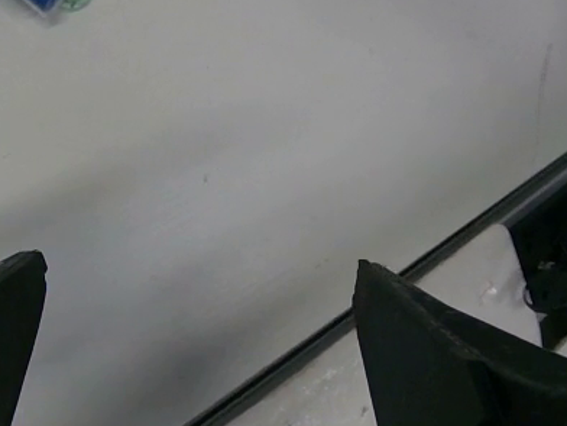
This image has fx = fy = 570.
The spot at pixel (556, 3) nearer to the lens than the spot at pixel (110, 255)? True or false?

False

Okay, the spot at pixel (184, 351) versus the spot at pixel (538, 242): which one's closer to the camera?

The spot at pixel (184, 351), I think.

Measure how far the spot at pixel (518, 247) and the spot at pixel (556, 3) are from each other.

About 20.8 centimetres.

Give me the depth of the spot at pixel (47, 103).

Around 25.1 centimetres.

